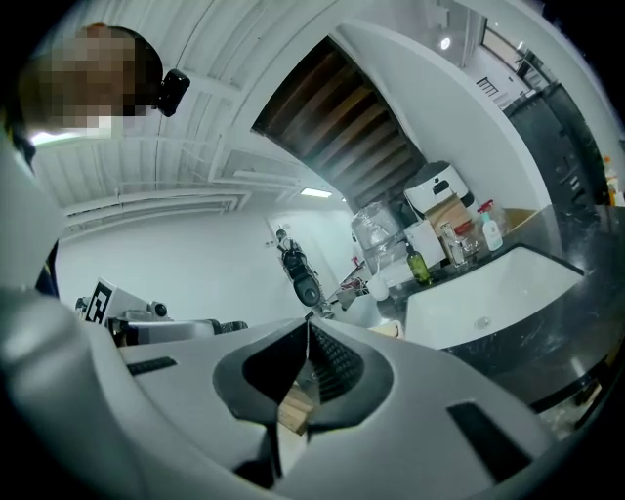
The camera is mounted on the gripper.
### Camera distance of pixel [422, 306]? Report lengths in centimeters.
39.2 centimeters

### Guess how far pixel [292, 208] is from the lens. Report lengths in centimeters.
336.8 centimeters

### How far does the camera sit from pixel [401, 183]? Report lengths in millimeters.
2063 millimeters

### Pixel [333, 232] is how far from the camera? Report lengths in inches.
159.0 inches

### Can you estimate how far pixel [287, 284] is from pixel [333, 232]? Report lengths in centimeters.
215.7 centimeters

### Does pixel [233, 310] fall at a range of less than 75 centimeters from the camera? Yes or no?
No

